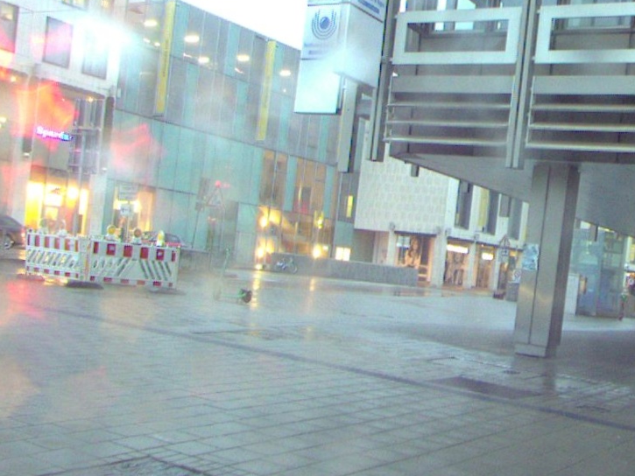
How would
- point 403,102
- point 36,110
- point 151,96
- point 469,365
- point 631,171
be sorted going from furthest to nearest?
point 151,96 → point 36,110 → point 403,102 → point 631,171 → point 469,365

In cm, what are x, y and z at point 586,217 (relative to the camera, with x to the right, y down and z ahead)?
(743, -57, 2313)

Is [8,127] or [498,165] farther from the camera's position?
[8,127]

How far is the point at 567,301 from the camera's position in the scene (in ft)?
46.1

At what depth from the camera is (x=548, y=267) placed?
45.0 feet

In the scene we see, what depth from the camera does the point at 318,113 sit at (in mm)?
17019

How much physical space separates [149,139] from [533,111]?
1082cm

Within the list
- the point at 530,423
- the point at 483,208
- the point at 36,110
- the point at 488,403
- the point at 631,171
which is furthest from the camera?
the point at 483,208

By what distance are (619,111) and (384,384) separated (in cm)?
522

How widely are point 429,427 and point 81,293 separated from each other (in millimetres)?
14323

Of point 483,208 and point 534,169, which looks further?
point 483,208

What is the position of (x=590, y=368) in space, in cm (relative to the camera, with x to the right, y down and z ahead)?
(430, 197, 1307)

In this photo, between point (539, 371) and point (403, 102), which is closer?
point (539, 371)

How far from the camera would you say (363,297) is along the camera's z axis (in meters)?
30.8

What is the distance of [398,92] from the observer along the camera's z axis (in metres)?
14.0

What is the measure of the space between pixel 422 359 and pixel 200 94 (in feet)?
182

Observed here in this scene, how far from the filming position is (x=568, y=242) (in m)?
14.0

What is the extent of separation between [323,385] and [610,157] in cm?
645

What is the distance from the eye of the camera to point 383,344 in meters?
13.8

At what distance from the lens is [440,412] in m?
8.20

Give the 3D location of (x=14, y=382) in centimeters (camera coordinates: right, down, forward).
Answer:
(-258, 122, 787)

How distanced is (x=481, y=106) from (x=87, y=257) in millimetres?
12448

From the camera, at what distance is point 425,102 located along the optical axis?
1490 cm
